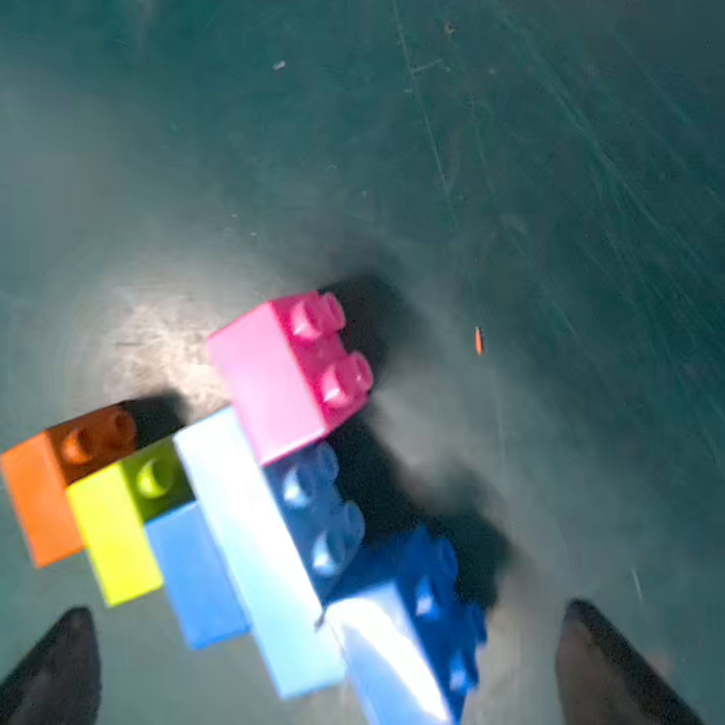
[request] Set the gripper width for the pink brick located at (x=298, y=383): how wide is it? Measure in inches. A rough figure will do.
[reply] 1in, roughly.
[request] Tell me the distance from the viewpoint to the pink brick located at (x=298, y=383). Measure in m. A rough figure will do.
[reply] Approximately 0.13m.
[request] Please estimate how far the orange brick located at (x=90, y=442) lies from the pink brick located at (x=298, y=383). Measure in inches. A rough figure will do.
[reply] It's about 3in.
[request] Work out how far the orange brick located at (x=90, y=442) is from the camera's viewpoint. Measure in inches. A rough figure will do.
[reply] 7in from the camera.
